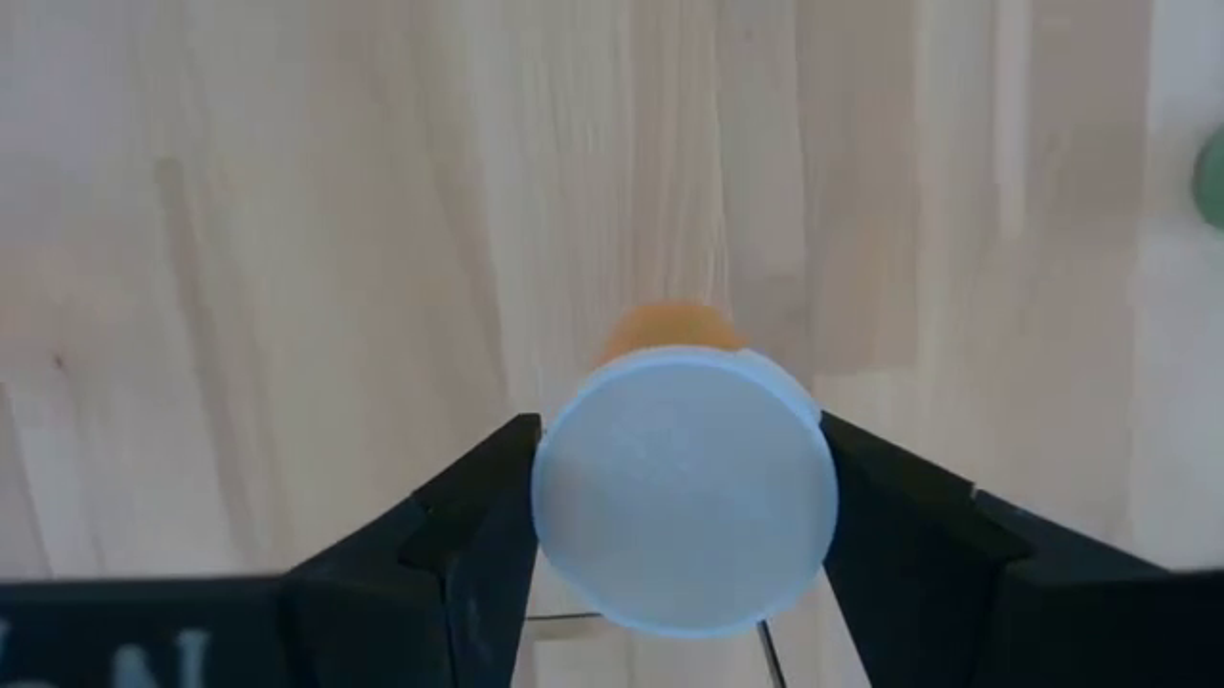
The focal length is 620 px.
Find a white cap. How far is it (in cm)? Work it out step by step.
Pixel: (685, 478)
Edge pixels: (532, 492), (836, 492)
Size in the image = 836 - 532 = 304 px
Actual size ≈ 4.3 cm
Distance = focal length × actual size / size in the image = 620 × 4.3 / 304 = 8.8 cm
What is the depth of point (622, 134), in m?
0.22
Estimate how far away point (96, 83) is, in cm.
26.8
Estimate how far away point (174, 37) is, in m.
0.26
